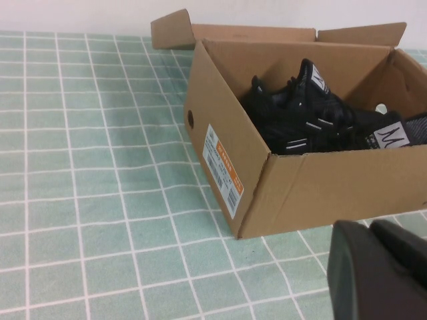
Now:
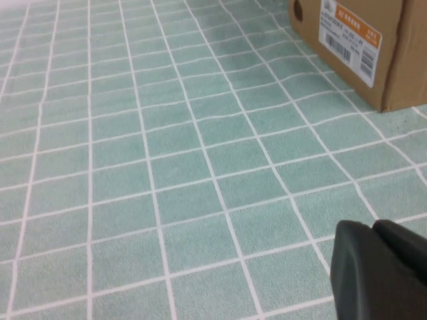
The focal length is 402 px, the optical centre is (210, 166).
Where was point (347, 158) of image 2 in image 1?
[202, 286]
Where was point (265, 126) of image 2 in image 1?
[142, 239]
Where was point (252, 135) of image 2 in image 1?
[129, 249]
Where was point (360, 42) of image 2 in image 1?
[230, 181]
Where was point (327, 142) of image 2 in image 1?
[190, 266]
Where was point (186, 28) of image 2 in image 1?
[88, 103]
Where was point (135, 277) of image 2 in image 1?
out of view
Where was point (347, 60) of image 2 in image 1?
[220, 186]
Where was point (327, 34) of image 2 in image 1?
[209, 155]
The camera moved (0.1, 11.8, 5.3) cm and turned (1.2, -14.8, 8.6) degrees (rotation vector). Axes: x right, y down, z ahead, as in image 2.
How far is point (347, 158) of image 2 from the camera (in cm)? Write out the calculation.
Same point in image 1: (202, 286)
Lens distortion: small
With the camera's turn undone = (202, 286) rotated by (-1.2, 14.8, -8.6) degrees = (327, 291)
Parallax in y = 291 - 158 = 133 px
Pixels from centre = 291 - 166 = 125 px
Depth = (focal length · move down - pixels from centre · move ahead) / parallax = (402 · 11.8 - 125 · 5.3) / 133 = (4743.6 - 662.5) / 133 = 4081.1 / 133 = 30.7 cm
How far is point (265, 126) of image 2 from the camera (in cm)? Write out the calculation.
Same point in image 1: (142, 239)
Lens distortion: small
With the camera's turn undone = (142, 239) rotated by (-1.2, 14.8, -8.6) degrees = (258, 249)
Parallax in y = 249 - 126 = 123 px
Pixels from centre = 249 - 166 = 83 px
Depth = (focal length · move down - pixels from centre · move ahead) / parallax = (402 · 11.8 - 83 · 5.3) / 123 = (4743.6 - 439.9) / 123 = 4303.7 / 123 = 35.0 cm
